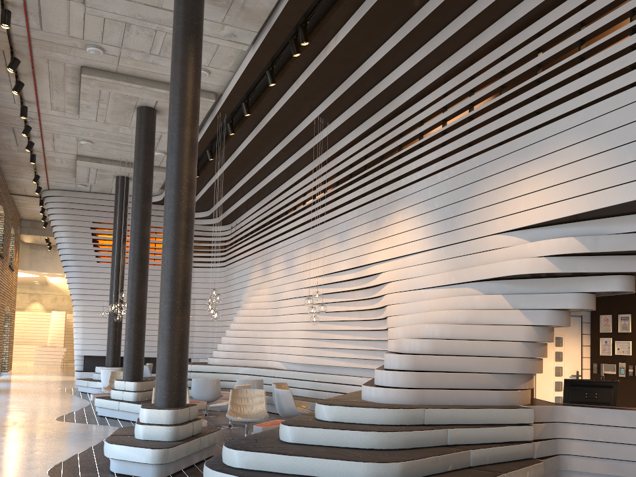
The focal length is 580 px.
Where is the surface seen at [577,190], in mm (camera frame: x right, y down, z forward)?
(2571, -470, 5853)

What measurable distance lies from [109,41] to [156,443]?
6399mm

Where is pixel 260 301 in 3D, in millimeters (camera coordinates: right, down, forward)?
(-1446, 1604, 14662)

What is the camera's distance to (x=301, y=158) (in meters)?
12.6

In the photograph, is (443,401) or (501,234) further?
(501,234)

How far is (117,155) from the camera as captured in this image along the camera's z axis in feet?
49.7

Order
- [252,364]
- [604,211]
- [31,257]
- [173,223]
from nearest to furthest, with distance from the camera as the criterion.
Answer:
[604,211] → [173,223] → [252,364] → [31,257]

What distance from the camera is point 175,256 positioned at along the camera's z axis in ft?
23.0

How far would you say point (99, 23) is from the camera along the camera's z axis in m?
9.03

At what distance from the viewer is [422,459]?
494 cm

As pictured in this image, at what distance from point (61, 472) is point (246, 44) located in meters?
6.50

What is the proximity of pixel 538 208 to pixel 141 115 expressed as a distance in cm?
809

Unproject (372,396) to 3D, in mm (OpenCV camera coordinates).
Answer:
(591, 1705, 6159)

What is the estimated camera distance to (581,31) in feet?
20.2

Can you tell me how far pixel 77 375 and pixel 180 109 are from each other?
14.1 meters

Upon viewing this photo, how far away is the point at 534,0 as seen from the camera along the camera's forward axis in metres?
6.64

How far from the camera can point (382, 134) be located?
32.9ft

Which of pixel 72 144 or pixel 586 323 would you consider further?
pixel 72 144

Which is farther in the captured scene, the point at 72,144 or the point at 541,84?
the point at 72,144

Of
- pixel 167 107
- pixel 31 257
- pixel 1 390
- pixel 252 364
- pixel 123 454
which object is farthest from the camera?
pixel 31 257

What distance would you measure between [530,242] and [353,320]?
528 cm

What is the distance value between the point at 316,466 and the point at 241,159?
1003 centimetres

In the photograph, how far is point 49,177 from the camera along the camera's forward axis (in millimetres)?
17445
